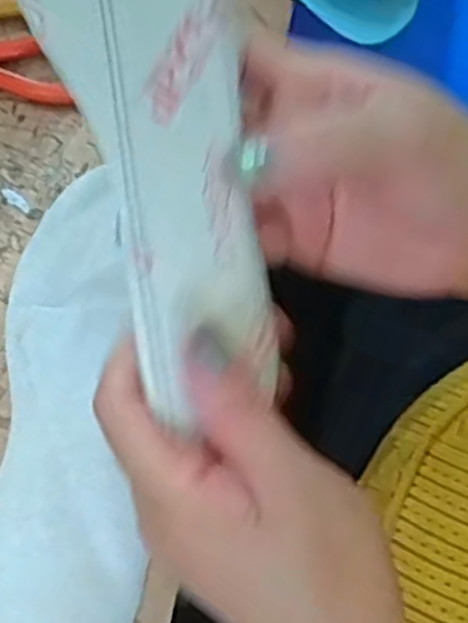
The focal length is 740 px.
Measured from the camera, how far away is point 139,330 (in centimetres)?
23.1

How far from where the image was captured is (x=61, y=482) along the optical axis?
32.0cm

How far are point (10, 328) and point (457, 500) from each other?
8.43 inches

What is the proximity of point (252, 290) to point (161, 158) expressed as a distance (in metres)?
0.06

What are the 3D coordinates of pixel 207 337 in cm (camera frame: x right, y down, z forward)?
(-0.9, 0.8, 23.6)

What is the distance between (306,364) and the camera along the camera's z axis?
0.57 metres

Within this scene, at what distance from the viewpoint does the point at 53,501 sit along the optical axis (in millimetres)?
317

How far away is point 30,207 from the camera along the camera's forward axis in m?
0.37

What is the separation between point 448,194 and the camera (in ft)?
0.82

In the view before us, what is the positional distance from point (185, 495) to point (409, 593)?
0.14 metres

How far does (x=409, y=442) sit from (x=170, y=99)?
208mm

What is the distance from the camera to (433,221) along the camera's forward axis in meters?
0.26

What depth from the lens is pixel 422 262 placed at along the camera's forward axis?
0.914ft

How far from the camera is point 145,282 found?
0.23m

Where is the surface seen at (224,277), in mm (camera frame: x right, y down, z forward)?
(-4, -12, 246)

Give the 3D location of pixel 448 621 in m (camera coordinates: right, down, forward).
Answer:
(0.083, 0.122, 0.307)

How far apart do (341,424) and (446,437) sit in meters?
0.23
